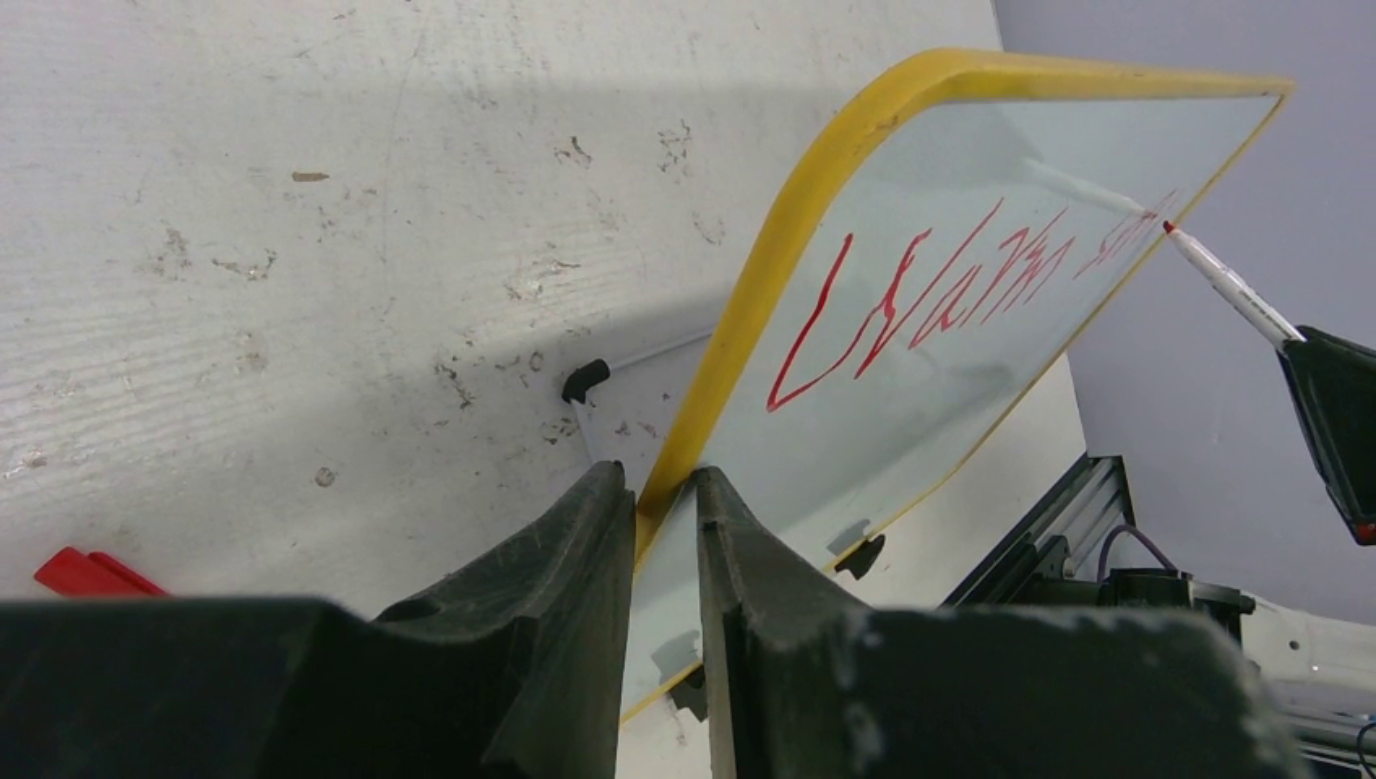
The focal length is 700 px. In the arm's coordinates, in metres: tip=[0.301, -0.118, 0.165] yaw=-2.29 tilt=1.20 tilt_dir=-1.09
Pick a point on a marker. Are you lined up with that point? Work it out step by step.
Marker: pixel (1253, 309)
Spot straight below the gripper: (660, 478)
Gap right in the image ≈ 0.294 m
Gap up in the image ≈ 0.086 m
Image right, in the arm's axes = (cos(yaw), sin(yaw)) = (cos(-2.29), sin(-2.29)) = (-0.659, -0.752)
Image up, in the arm's axes = (-sin(yaw), cos(yaw)) = (0.752, -0.659)
Move = gap right × image right + gap up × image up = 0.294 × (-0.659, -0.752) + 0.086 × (0.752, -0.659) = (-0.129, -0.278) m
Target = tip + move = (0.301, -0.118) + (-0.129, -0.278) = (0.172, -0.396) m
Length of the move = √((-0.129)² + (-0.278)²) = 0.306 m
Lined up (within 0.02 m)? 0.306 ≥ 0.02, so no
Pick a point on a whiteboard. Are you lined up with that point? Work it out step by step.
Whiteboard: pixel (982, 231)
Spot straight below the gripper: (660, 478)
Gap right in the image ≈ 0.061 m
Gap up in the image ≈ 0.060 m
Image right, in the arm's axes = (cos(yaw), sin(yaw)) = (cos(-2.29), sin(-2.29)) = (-0.659, -0.752)
Image up, in the arm's axes = (-sin(yaw), cos(yaw)) = (0.752, -0.659)
Move = gap right × image right + gap up × image up = 0.061 × (-0.659, -0.752) + 0.060 × (0.752, -0.659) = (0.005, -0.085) m
Target = tip + move = (0.301, -0.118) + (0.005, -0.085) = (0.306, -0.203) m
Length of the move = √(0.005² + (-0.085)²) = 0.085 m
Lined up (within 0.02 m)? 0.085 ≥ 0.02, so no
